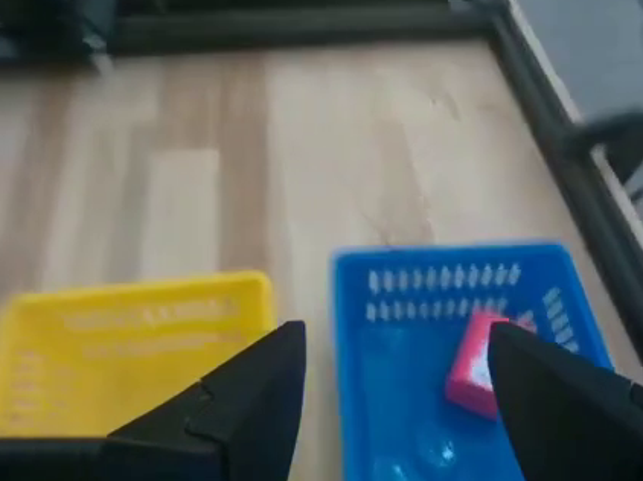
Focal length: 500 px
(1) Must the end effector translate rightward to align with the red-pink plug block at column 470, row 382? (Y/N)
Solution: Y
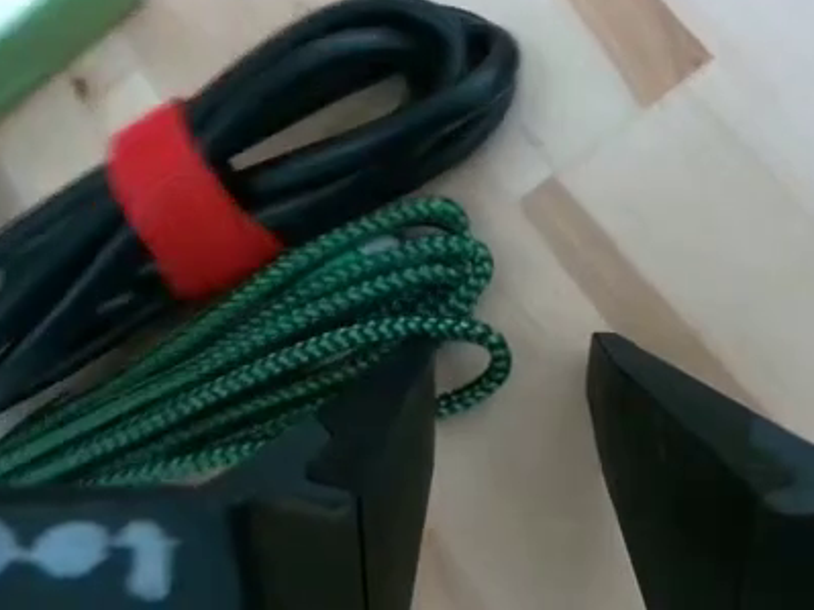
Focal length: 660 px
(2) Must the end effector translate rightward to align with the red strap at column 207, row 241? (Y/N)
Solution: N
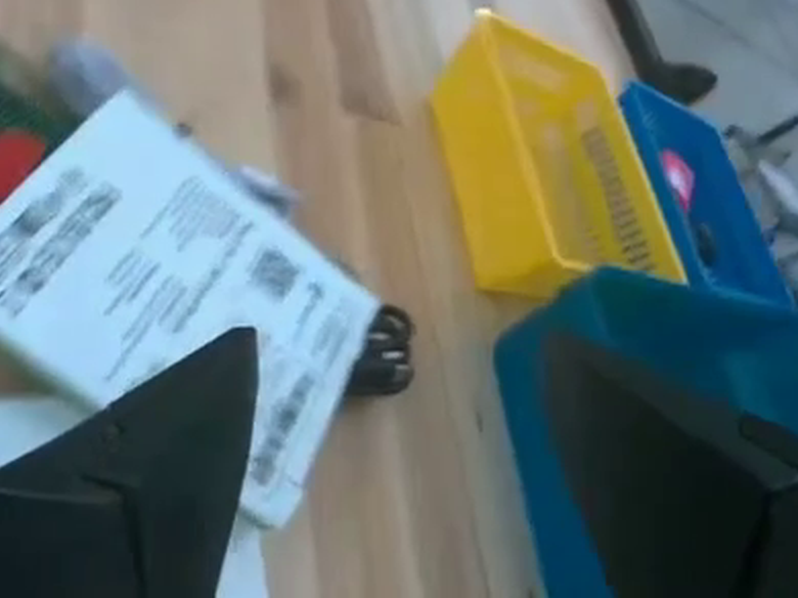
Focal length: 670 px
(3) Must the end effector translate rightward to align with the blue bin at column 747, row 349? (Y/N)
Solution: Y
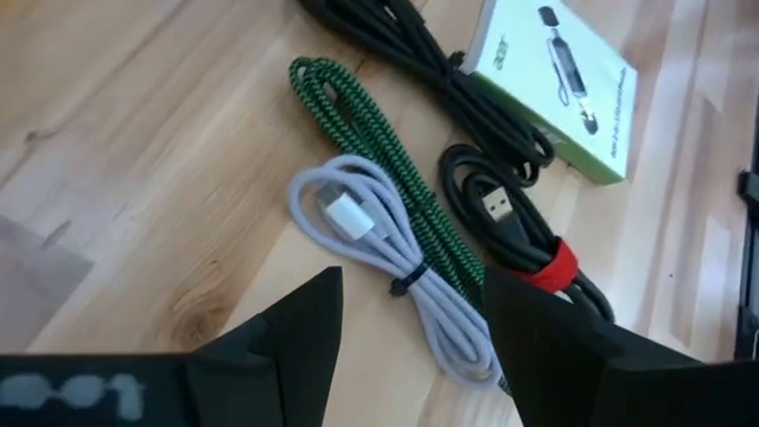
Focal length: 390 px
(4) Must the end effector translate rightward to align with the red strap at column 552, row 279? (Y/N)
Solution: Y
